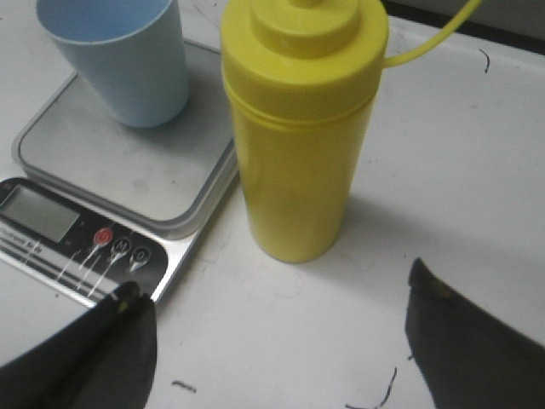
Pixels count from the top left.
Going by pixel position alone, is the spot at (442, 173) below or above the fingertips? above
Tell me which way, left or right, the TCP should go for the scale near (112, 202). left
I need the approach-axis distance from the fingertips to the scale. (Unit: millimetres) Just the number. 149
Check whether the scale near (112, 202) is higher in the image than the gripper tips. yes
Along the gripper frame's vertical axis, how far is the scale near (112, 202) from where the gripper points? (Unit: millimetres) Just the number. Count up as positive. -27
